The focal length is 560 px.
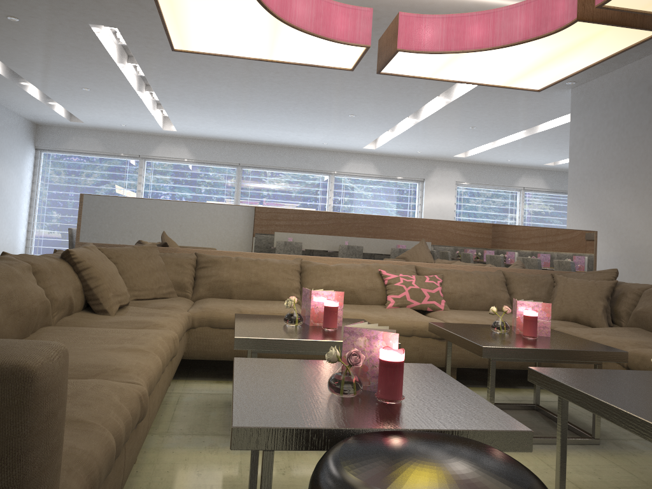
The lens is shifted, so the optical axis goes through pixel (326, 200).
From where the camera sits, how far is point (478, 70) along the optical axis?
3.47 meters

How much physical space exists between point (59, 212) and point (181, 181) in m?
2.18

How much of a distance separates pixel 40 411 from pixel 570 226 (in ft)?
18.3

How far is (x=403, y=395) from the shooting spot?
4.79 feet

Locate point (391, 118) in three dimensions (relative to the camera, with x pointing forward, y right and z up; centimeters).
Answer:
(757, 88, 110)

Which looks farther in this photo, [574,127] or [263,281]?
[574,127]

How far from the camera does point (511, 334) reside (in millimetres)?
2678

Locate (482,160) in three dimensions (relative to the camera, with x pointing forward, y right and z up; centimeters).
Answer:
(1058, 294, 75)

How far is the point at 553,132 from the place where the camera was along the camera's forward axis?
25.6 ft

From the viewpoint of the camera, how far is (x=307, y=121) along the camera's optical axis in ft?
26.6

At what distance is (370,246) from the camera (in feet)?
13.2

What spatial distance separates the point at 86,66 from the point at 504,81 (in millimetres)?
4483

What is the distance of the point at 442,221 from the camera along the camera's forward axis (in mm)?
4128

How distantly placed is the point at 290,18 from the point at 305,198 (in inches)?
308

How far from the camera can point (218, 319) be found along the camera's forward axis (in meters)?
3.01

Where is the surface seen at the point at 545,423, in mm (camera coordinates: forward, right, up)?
(2690, 1051, -1065)

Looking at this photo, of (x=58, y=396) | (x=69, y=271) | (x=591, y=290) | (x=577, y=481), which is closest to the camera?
(x=58, y=396)

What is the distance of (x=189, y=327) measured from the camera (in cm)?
295

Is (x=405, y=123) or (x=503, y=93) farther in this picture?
(x=405, y=123)

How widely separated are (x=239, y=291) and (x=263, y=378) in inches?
78.7

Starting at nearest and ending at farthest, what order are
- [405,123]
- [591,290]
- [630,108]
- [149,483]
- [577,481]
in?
[149,483] → [577,481] → [591,290] → [630,108] → [405,123]

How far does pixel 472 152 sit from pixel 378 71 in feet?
22.6

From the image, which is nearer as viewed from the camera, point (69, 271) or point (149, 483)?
point (149, 483)
